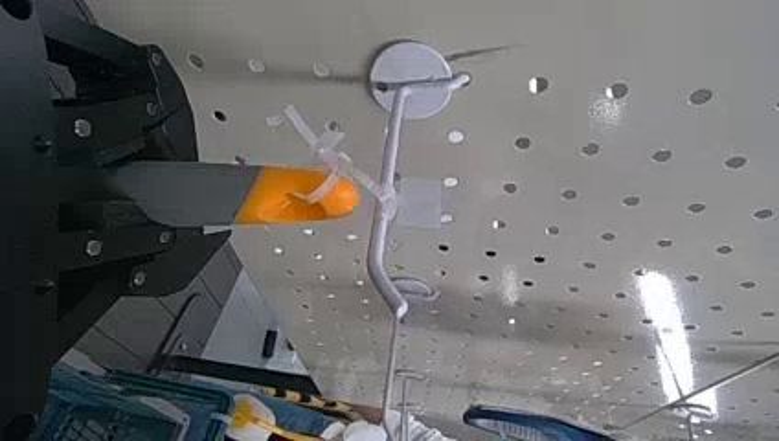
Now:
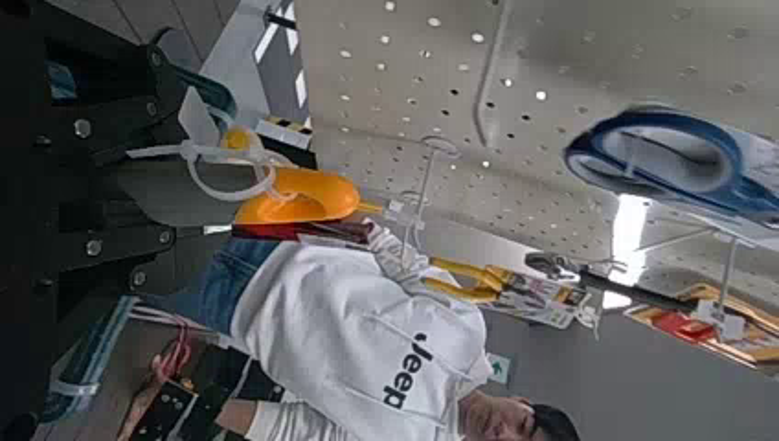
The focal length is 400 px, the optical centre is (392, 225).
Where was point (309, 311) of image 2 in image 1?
out of view
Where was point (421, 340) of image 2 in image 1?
out of view
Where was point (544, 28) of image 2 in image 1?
[440, 315]
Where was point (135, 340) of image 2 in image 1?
out of view
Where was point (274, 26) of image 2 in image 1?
hidden
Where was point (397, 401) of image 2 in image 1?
out of view
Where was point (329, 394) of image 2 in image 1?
out of view
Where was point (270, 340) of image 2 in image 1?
out of view
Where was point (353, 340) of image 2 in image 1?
out of view
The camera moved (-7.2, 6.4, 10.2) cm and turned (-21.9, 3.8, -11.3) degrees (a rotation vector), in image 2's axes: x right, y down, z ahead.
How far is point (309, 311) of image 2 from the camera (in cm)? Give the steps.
Match in image 1: out of view, so can't triangulate
Depth by eye ≈ 87.1 cm
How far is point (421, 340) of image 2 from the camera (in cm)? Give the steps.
Match in image 1: out of view, so can't triangulate
Depth by eye ≈ 91.0 cm
